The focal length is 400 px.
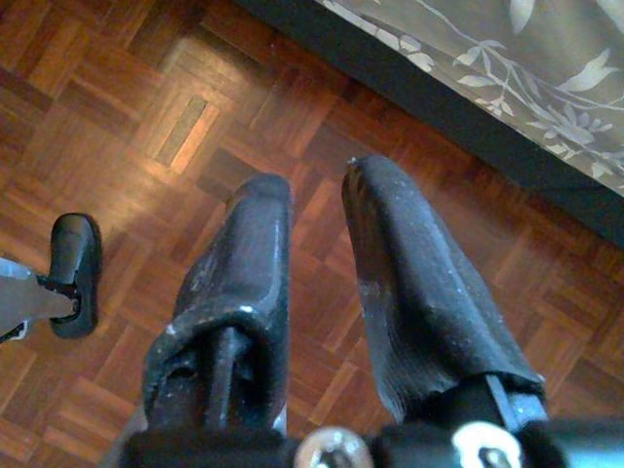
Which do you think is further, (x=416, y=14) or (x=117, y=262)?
(x=117, y=262)

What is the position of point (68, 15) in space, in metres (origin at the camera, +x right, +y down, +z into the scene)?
(-0.390, -0.350, 0.628)

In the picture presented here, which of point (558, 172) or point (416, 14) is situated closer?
point (416, 14)

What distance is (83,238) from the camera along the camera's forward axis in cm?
62.3

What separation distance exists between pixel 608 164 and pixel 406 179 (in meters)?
0.562

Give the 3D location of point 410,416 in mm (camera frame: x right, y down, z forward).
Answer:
(20, 37, 78)

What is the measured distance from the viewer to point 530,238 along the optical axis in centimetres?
73.8

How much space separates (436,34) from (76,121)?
1.867ft

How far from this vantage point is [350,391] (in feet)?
2.441

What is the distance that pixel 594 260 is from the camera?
74.9cm

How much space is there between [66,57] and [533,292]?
3.065 ft

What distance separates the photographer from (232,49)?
64.6 cm

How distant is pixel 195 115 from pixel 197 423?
26.07 inches

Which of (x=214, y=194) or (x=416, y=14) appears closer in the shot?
(x=416, y=14)

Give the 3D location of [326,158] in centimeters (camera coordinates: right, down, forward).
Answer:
(2.8, -12.7, 68.2)

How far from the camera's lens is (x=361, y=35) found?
527 millimetres

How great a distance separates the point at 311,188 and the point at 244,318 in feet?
2.048

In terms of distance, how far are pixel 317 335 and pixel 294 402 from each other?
5.49 inches

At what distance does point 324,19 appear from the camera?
0.550m

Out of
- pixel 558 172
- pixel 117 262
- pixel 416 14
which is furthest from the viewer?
pixel 117 262

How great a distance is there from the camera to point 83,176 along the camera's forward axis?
65.3 cm

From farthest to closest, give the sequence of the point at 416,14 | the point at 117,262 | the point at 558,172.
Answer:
the point at 117,262, the point at 558,172, the point at 416,14

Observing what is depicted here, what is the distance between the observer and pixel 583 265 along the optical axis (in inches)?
29.55
